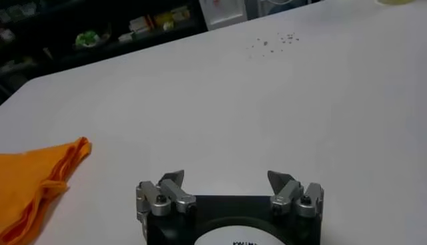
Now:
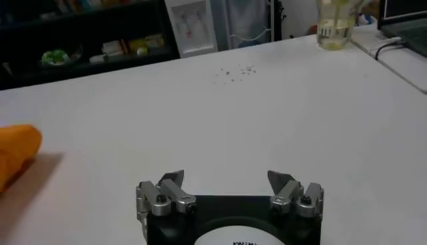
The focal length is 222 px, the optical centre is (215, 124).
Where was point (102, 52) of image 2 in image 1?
[129, 30]
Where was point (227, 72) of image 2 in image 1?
[265, 43]
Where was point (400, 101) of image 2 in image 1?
out of view
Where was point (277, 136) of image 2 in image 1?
[331, 115]
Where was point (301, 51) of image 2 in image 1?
[354, 10]
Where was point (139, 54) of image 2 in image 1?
[165, 29]
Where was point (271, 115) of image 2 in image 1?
[321, 90]
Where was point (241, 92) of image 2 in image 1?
[283, 64]
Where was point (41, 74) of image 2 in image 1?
[76, 57]
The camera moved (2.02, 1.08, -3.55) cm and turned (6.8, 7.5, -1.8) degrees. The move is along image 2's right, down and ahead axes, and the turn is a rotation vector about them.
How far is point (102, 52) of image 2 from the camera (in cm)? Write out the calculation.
In image 1: (129, 30)
Lens distortion: small
With the camera's turn undone = (129, 30) rotated by (-6.8, -7.5, 1.8) degrees = (101, 52)
Parallax in x = 101 - 102 = -1 px, too small to triangulate
Estimated depth ≈ 195.7 cm
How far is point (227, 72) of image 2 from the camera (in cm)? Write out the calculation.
In image 1: (265, 43)
Lens distortion: small
With the camera's turn undone = (265, 43) rotated by (-6.8, -7.5, 1.8) degrees = (236, 74)
Parallax in x = 236 - 227 = 9 px, too small to triangulate
Estimated depth ≈ 57.2 cm
